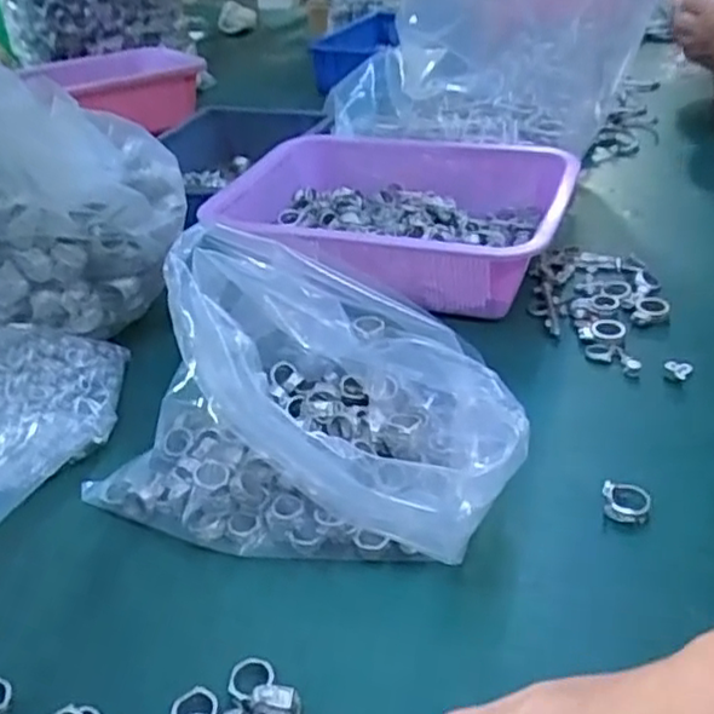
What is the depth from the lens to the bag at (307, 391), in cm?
45.5
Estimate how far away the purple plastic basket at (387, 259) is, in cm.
70.4
